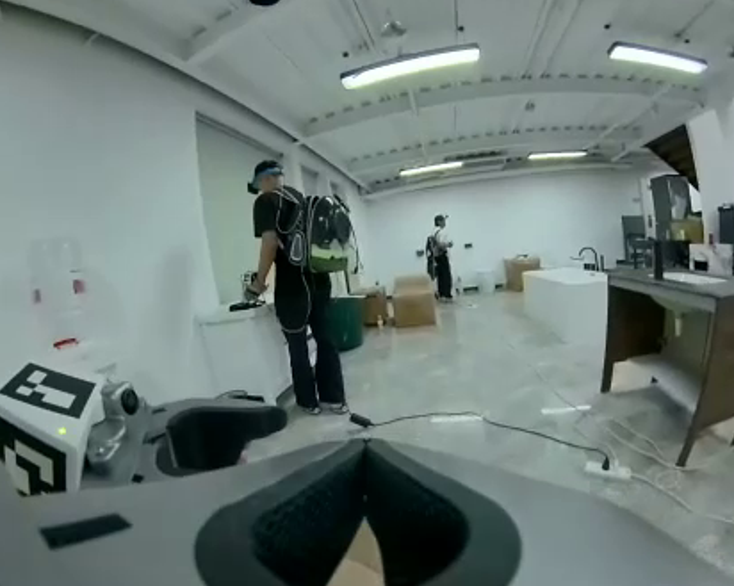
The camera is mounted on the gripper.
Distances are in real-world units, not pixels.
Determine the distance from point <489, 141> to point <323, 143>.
2.91 meters.
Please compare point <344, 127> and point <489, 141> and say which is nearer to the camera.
Point <344, 127>.
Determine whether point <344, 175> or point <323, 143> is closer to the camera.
Point <323, 143>.
